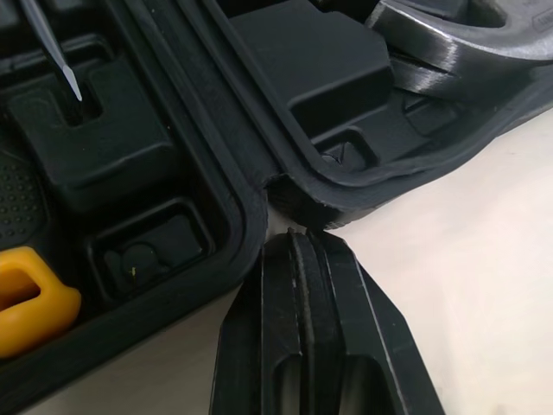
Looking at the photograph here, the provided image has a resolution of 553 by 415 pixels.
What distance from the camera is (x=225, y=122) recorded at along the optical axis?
0.279 feet

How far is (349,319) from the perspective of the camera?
0.198ft

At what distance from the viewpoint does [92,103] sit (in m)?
0.092

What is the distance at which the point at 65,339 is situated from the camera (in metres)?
0.064

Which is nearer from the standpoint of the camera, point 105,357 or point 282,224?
point 105,357

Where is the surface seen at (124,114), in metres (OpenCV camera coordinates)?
(-0.039, -0.025, 0.088)

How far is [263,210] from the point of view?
3.03 inches

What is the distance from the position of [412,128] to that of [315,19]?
0.150ft

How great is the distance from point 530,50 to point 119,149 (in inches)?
4.84

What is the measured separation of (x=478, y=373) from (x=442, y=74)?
0.092 metres

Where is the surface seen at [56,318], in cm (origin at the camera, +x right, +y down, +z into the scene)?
(-4.4, 2.2, 6.8)

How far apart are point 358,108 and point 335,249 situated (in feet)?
0.170

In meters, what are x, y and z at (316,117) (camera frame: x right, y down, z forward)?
(0.012, -0.027, 0.100)

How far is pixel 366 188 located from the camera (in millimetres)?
80

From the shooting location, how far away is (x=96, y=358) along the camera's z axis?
0.064 metres

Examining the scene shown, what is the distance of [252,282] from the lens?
2.83 inches

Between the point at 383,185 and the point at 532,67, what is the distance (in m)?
0.069

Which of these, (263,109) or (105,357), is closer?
(105,357)

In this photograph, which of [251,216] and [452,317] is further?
[452,317]

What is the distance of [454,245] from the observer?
0.109 m
